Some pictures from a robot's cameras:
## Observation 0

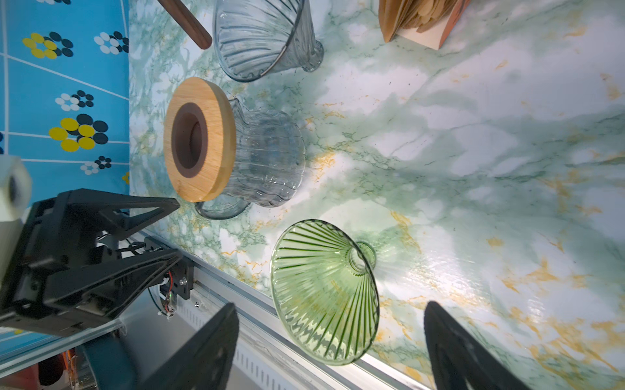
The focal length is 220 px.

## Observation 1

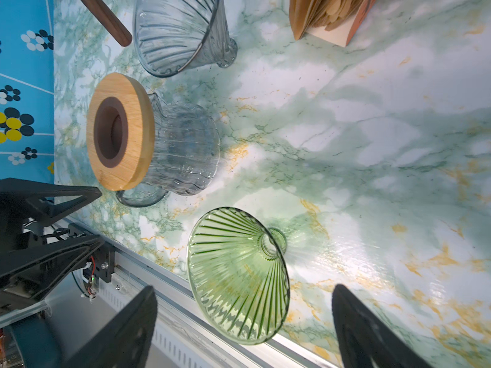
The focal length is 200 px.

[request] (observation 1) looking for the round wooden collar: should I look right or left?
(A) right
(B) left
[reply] B
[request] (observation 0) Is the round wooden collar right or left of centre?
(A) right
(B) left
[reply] B
